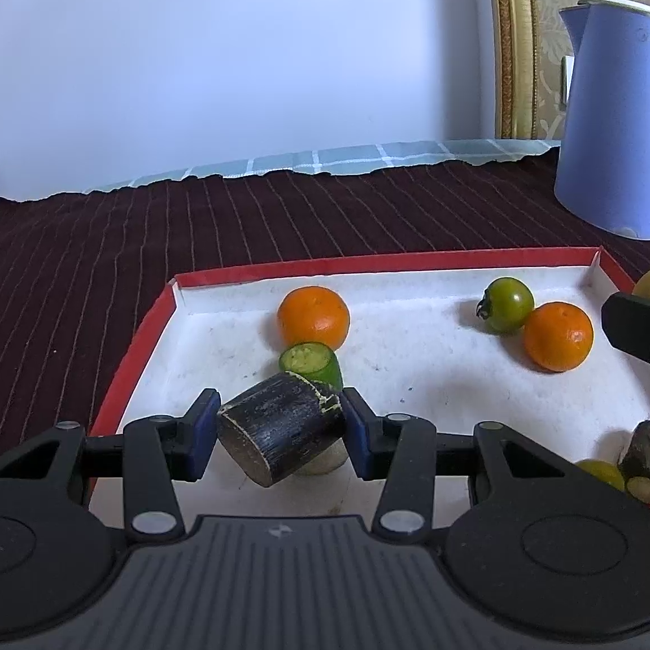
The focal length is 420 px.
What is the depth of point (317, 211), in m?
0.412
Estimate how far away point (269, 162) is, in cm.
56.4
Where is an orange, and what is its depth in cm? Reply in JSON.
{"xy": [558, 335], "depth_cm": 19.8}
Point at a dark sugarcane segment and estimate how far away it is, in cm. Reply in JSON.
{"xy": [275, 427], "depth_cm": 12.7}
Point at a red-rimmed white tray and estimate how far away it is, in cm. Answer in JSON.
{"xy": [417, 353], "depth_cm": 24.4}
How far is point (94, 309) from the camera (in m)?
0.330
